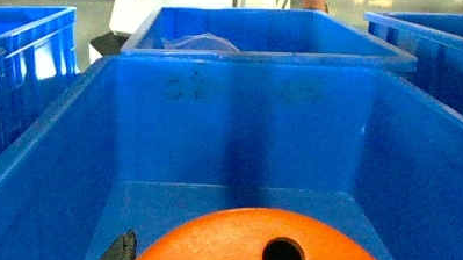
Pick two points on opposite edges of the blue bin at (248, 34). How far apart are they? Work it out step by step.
Actual span ≈ 35.3 cm
Opposite edges: (140, 27), (386, 43)
Span in the image = √((386 − 140)² + (43 − 27)²) = 247 px
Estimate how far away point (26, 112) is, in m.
0.722
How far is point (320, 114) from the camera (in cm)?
53.9
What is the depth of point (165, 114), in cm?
54.5
